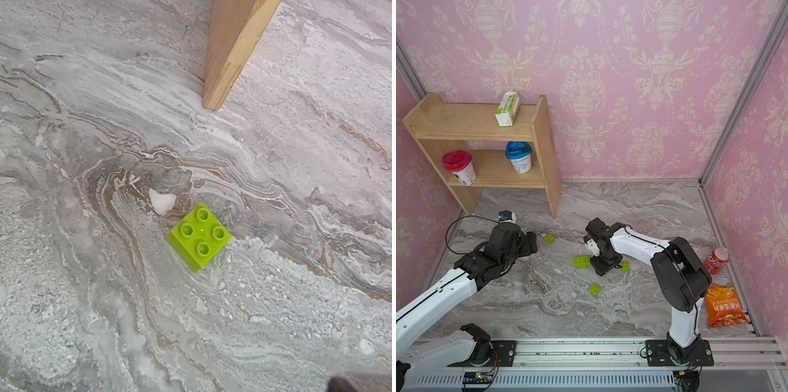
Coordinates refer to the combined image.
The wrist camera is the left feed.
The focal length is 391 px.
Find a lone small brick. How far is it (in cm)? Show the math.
Position in the image: (200, 236)
Edges: (179, 256), (217, 218)
Size in the image = √((217 − 179)² + (256 − 218)²) = 54 px
Physical size ≈ 3.6 cm
Depth = focal length × physical size ÷ size in the image = 391 × 3.6 ÷ 54 = 26.1 cm
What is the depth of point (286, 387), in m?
0.261
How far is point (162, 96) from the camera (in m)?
0.330
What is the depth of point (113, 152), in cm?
30.2
